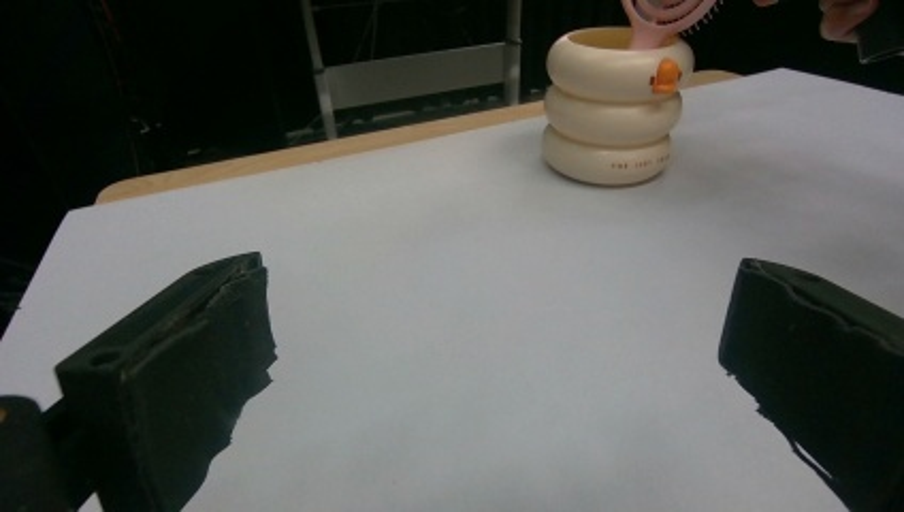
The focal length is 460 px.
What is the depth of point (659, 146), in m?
0.338
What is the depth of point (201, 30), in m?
1.452
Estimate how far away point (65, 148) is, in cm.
101.9
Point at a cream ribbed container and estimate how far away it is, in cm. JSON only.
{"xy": [612, 97], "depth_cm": 31.2}
